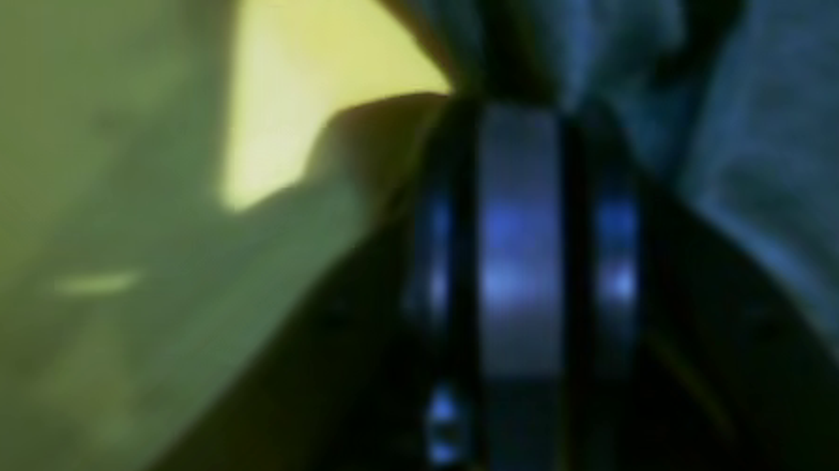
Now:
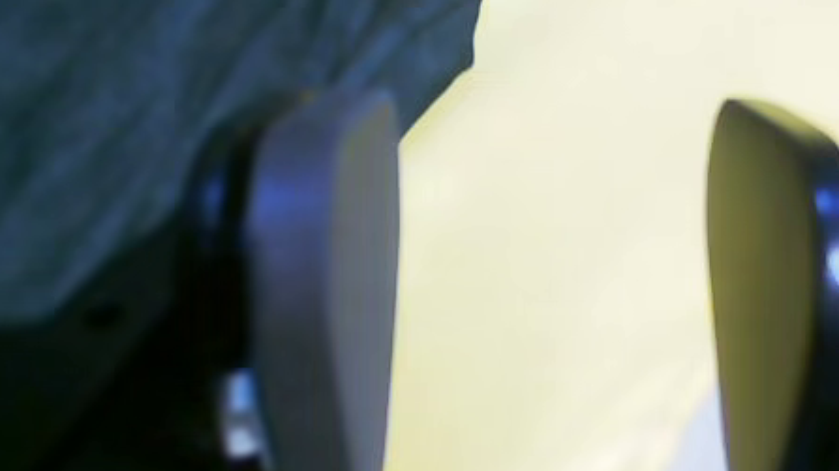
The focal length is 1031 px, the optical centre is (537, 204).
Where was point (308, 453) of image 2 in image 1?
on the gripper
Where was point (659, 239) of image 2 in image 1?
out of view
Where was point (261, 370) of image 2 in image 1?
moved
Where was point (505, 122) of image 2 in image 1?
out of view
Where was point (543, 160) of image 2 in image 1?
out of view
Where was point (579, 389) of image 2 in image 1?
out of view
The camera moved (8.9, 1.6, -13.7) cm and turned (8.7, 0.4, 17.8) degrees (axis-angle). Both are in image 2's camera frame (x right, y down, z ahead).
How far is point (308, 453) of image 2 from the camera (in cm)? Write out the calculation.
Match in image 1: it moves with the camera, so can't triangulate
Estimated depth ≈ 9.1 cm
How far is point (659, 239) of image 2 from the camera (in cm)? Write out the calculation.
Match in image 1: out of view, so can't triangulate
Estimated depth ≈ 34.0 cm
